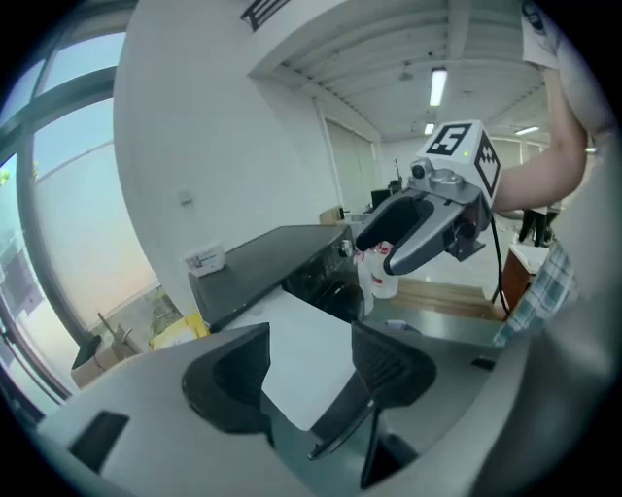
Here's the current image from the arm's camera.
1. What's the depth to the spot at x=335, y=216? (in metres) Just the number.
2.14
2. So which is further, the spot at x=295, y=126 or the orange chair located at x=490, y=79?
not in this picture
3. Camera-to-white panel located at x=292, y=349 range? (in metres) Just the number.
0.22
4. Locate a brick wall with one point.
not in frame
